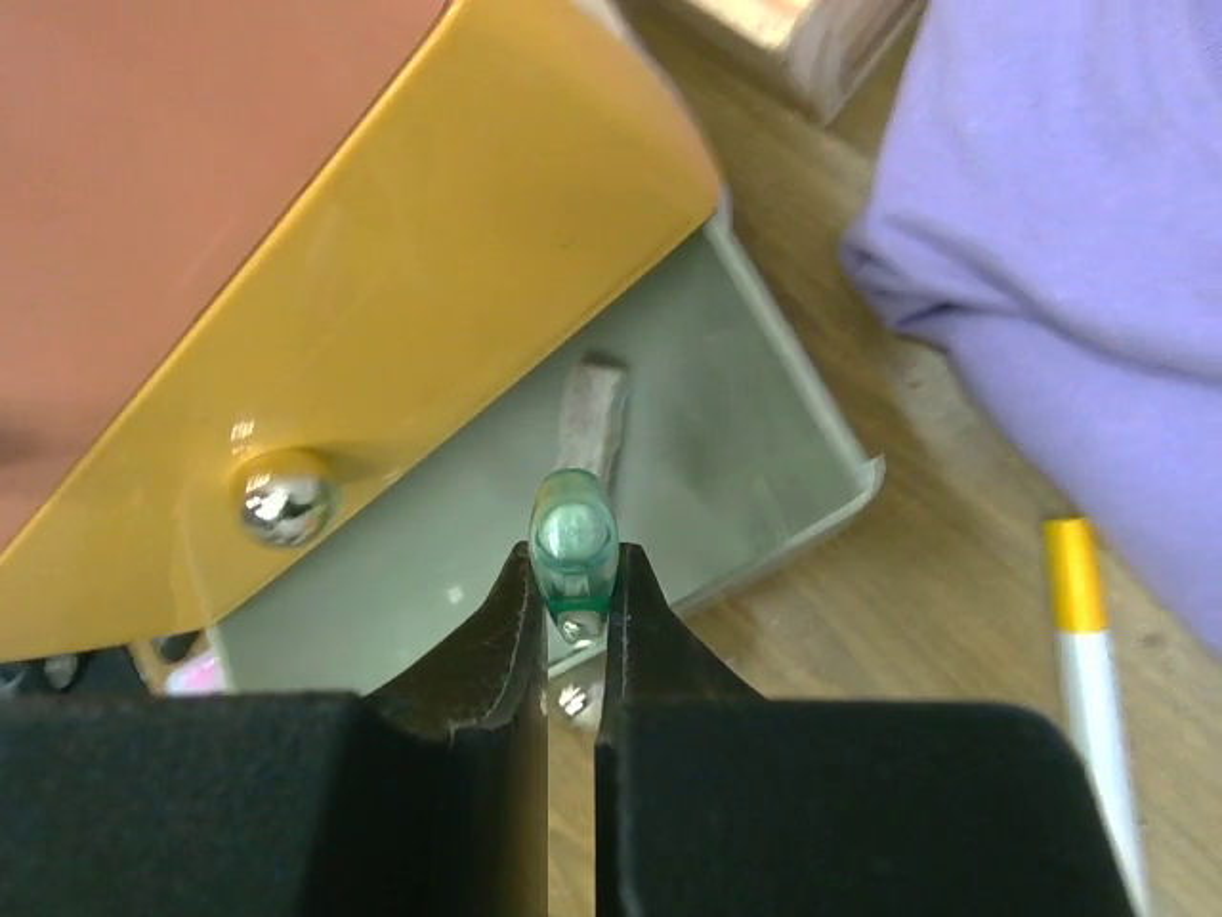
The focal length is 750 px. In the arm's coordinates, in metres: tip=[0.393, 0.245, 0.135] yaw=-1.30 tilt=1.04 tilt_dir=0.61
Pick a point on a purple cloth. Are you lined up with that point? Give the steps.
Purple cloth: at (1037, 234)
Where the gripper would land if it went straight down: (771, 544)
Gap right in the image ~ 0.083 m
Gap up in the image ~ 0.078 m
Image right, in the arm's axes = (cos(yaw), sin(yaw)) = (cos(-1.30), sin(-1.30)) = (0.267, -0.964)
Image up, in the arm's axes = (-sin(yaw), cos(yaw)) = (0.964, 0.267)
Move = gap right * image right + gap up * image up = 0.083 * (0.267, -0.964) + 0.078 * (0.964, 0.267) = (0.097, -0.059) m
Goal = tip + move = (0.393, 0.245) + (0.097, -0.059) = (0.490, 0.186) m
Length of the move = sqrt(0.097**2 + (-0.059)**2) = 0.114 m
Lined up (within 0.02 m)? 0.114 >= 0.02, so no
